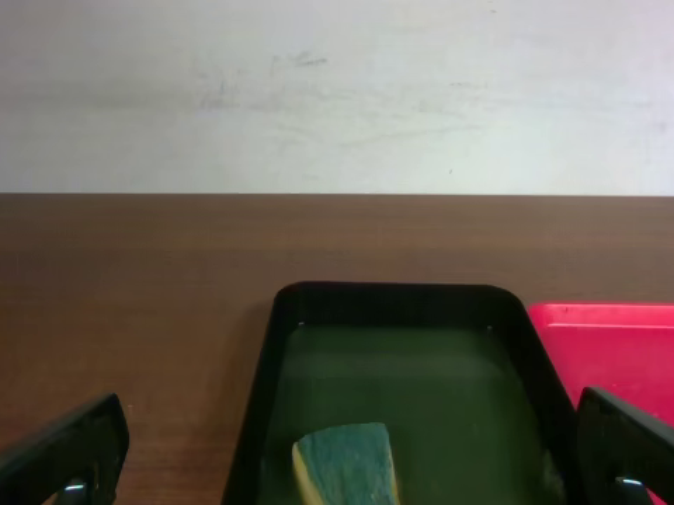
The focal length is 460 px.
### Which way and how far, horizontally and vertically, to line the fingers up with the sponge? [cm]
0.6 centimetres left / 13.1 centimetres down

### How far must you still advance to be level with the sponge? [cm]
9.9 centimetres

